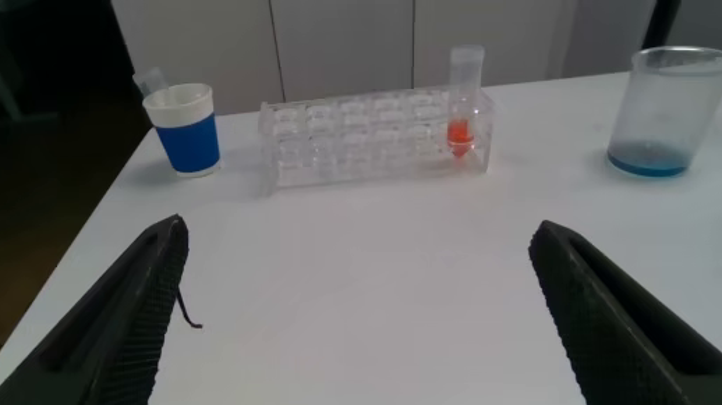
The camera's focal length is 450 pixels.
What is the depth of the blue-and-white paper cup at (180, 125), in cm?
53.3
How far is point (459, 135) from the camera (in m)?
0.462
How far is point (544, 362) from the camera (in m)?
0.293
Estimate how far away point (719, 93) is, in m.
0.390
